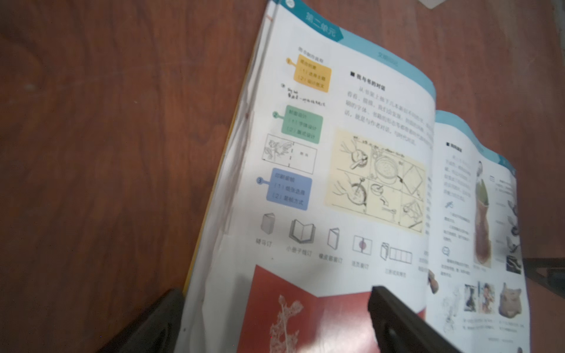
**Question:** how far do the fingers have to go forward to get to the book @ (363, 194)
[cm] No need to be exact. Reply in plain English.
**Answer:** The book @ (363, 194) lies ahead of the gripper tips, along the gripper axis, by 5 cm.

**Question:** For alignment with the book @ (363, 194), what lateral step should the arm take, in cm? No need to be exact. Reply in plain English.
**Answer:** The lateral move that lines the hand up with the book @ (363, 194) is 6 cm to the right.

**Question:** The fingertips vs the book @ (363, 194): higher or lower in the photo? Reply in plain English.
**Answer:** The fingertips are lower in the photo.

